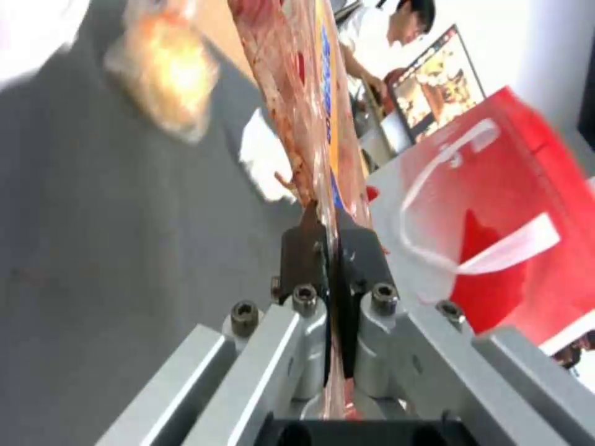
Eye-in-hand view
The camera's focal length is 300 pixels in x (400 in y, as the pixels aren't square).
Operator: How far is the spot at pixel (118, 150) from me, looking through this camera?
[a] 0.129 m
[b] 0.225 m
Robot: b
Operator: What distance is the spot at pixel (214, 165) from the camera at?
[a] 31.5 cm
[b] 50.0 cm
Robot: a
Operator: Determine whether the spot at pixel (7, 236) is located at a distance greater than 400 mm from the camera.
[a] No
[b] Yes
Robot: a
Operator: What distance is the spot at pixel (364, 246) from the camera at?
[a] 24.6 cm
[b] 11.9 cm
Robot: b
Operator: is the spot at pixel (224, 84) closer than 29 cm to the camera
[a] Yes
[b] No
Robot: b
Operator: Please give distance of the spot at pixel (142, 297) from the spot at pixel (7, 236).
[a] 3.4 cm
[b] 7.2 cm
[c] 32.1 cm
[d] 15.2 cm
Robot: b
